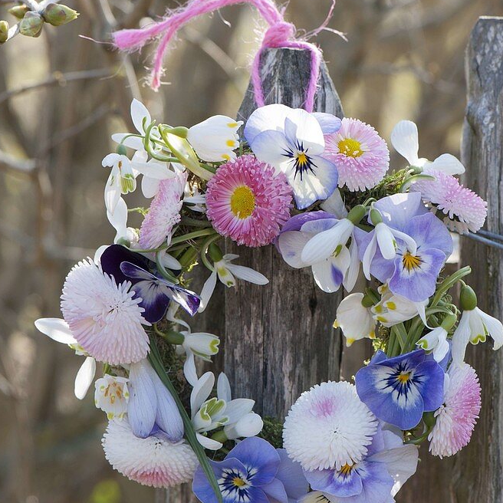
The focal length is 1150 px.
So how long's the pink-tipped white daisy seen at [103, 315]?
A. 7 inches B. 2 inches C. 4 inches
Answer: B
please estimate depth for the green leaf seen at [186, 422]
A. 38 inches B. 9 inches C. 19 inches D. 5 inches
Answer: C
